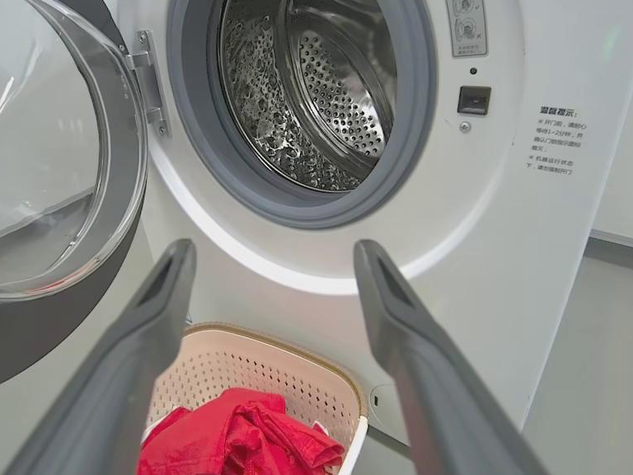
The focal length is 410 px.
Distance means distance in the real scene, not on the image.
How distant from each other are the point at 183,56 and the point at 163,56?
0.108ft

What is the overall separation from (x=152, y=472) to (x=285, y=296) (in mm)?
255

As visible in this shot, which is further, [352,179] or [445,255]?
[352,179]

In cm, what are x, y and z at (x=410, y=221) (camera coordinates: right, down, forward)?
(8.5, -1.5, 39.2)

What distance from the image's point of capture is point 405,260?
409mm

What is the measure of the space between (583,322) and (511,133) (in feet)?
1.828

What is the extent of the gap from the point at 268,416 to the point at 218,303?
20.7cm

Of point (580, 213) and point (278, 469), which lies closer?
point (580, 213)

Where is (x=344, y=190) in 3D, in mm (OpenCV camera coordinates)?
(29, -51, 443)

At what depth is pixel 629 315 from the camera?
0.732 metres

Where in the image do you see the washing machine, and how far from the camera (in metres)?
(499, 248), 0.340 metres

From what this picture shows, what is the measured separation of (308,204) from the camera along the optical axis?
46.1 cm

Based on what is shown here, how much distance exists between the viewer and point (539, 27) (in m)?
0.272

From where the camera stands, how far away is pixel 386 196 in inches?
15.48

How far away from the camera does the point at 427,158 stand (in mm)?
361

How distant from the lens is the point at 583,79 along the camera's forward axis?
0.272 meters

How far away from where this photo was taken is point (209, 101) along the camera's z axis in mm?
499

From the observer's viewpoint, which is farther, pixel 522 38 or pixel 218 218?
pixel 218 218
